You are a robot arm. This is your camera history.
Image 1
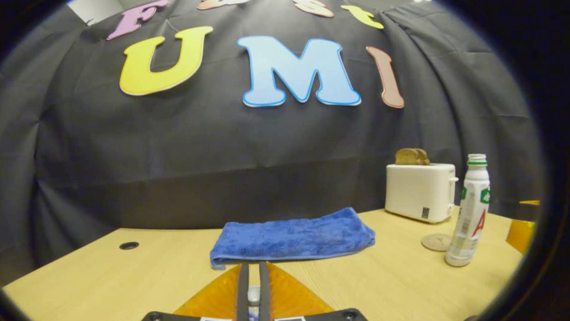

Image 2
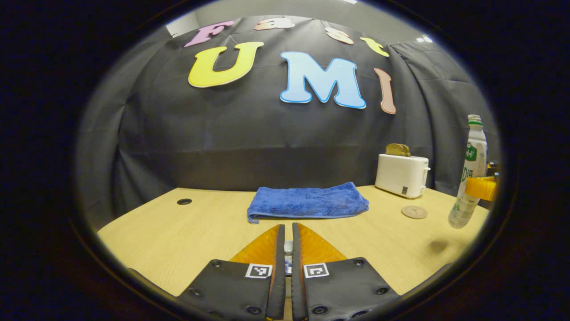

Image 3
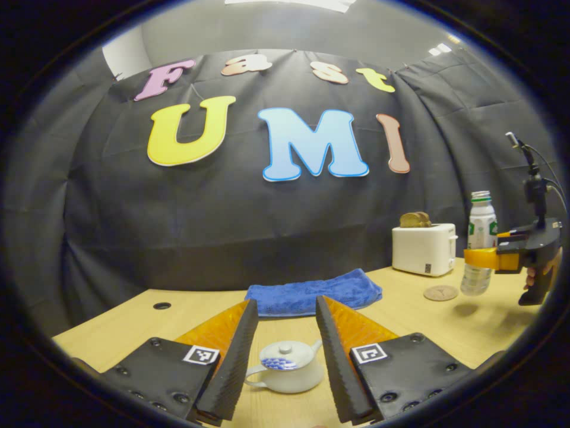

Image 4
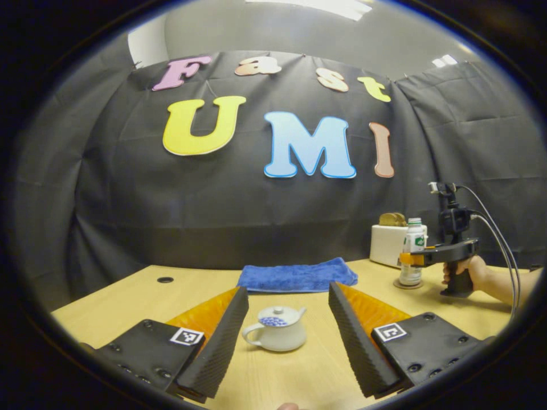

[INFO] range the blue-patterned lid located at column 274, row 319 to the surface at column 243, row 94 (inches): 35.6
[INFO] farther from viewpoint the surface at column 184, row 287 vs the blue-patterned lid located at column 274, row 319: surface at column 184, row 287
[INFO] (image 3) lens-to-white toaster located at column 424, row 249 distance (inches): 17.8
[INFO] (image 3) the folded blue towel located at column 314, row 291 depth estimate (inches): 18.1
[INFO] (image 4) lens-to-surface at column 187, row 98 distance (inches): 25.5
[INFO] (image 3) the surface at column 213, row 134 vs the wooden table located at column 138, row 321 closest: wooden table located at column 138, row 321
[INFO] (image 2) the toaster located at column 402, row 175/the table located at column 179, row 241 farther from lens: toaster
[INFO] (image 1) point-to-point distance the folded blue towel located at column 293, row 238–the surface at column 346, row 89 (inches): 21.0
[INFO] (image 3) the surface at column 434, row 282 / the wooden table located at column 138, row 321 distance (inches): 32.2
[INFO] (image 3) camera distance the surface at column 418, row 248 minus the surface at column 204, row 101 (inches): -4.3
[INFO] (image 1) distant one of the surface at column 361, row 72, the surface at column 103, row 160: surface at column 361, row 72
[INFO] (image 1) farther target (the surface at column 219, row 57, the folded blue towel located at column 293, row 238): surface at column 219, row 57
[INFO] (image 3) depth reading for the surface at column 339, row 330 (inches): 3.3
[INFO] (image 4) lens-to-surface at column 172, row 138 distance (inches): 24.3
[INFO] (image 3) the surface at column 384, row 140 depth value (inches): 26.2
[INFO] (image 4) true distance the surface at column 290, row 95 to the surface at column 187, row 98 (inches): 19.3
